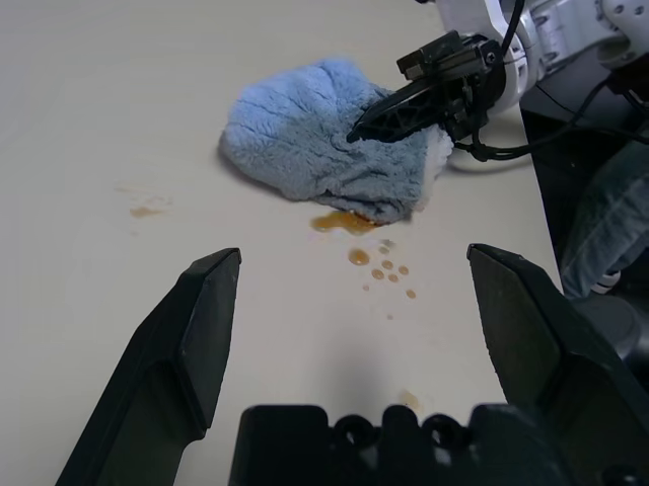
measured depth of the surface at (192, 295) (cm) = 9
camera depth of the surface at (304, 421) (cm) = 6
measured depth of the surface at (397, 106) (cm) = 25
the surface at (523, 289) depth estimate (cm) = 9
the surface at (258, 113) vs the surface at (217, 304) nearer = surface at (217, 304)
